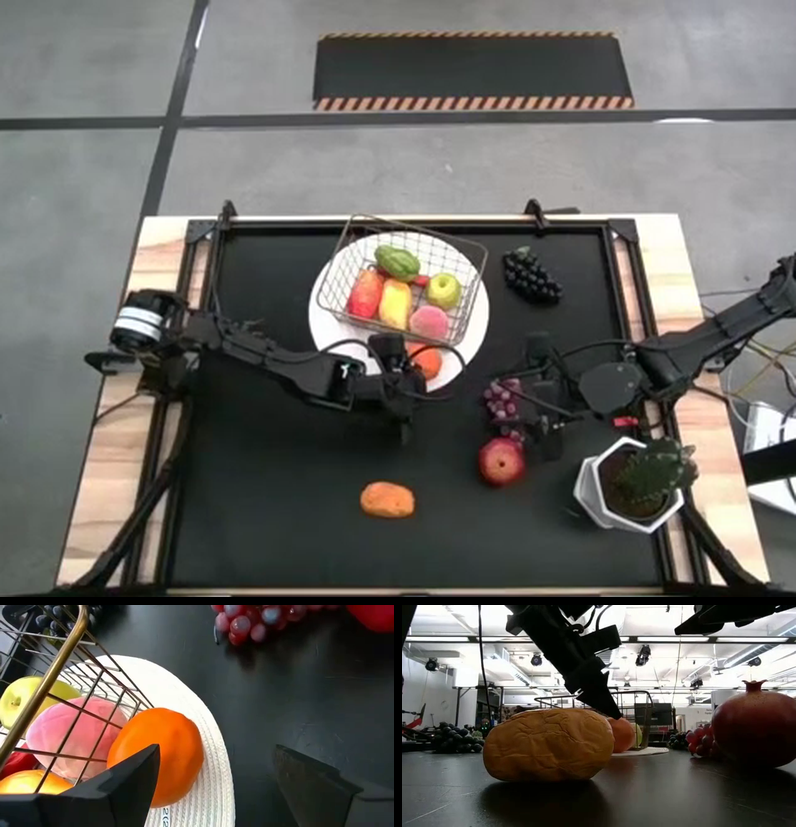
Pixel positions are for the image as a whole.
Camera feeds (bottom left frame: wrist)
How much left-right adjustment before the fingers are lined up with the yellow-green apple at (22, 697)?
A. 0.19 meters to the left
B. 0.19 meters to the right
A
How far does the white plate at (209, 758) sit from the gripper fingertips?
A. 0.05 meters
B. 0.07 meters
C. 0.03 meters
B
